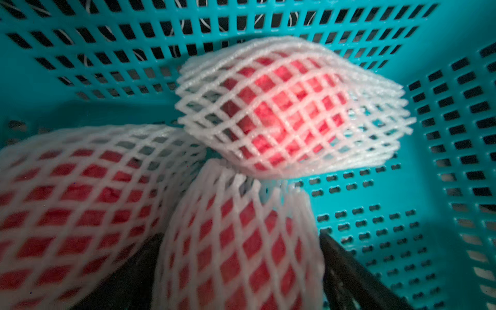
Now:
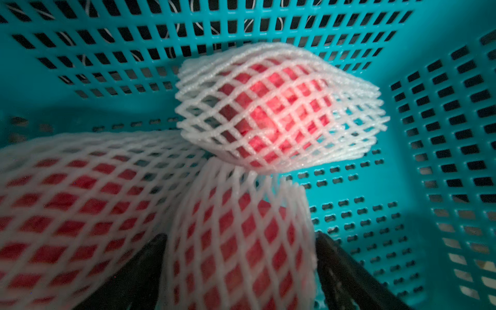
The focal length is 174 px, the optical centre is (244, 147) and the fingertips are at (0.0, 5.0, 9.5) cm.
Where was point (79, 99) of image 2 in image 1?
[80, 101]
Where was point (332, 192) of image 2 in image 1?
[345, 199]
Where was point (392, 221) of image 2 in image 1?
[410, 231]
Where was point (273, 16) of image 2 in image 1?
[286, 11]
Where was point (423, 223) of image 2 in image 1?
[444, 233]
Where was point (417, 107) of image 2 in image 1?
[439, 109]
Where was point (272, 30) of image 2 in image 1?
[285, 27]
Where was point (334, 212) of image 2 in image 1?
[348, 221]
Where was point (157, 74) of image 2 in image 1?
[160, 74]
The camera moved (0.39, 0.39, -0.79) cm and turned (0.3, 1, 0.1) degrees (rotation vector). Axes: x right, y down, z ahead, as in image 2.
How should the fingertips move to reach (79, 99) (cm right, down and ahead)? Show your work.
Same point in image 1: (80, 101)
Lens distortion: small
Without the rotation = (80, 101) rotated by (-0.3, -1, -0.1) degrees = (74, 101)
Shift in x = 74 - 79 = -5 px, too small to triangulate
Estimated depth ≈ 13.4 cm
Right of the camera ≈ -12.7 cm
Down from the camera ≈ -3.4 cm
From the fingertips = (right, down, depth) - fingertips = (-12.7, -3.4, 13.4) - (0.0, 5.0, 9.5) = (-12.7, -8.4, 3.9) cm
Between the fingers? no
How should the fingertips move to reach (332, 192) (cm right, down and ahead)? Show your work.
Same point in image 1: (345, 199)
Lens distortion: small
Without the rotation = (345, 199) rotated by (-0.3, -1, -0.1) degrees = (341, 199)
Shift in x = 341 - 332 = 9 px, too small to triangulate
Estimated depth ≈ 15.1 cm
Right of the camera ≈ 7.6 cm
Down from the camera ≈ 3.7 cm
From the fingertips = (right, down, depth) - fingertips = (7.6, 3.7, 15.1) - (0.0, 5.0, 9.5) = (7.6, -1.3, 5.6) cm
Between the fingers? no
